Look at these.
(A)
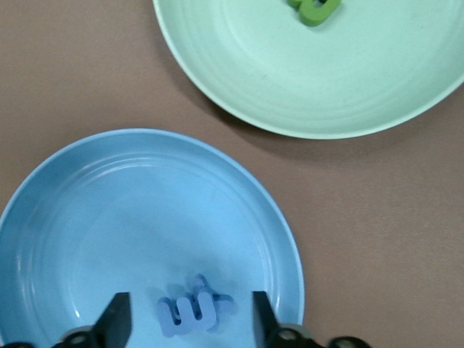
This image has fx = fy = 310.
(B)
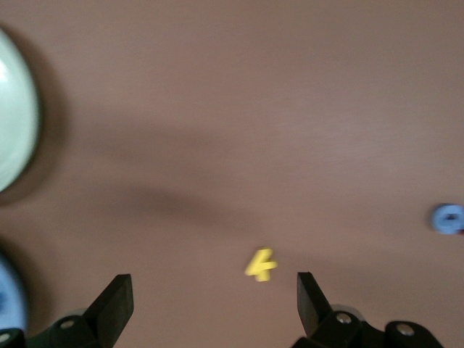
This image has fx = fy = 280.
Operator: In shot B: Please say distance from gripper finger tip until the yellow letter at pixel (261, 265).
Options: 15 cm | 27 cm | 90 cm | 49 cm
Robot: 15 cm
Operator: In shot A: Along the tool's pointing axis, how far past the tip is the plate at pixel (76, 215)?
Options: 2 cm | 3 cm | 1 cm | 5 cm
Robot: 5 cm
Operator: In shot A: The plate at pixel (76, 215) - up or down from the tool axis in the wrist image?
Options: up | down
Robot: up
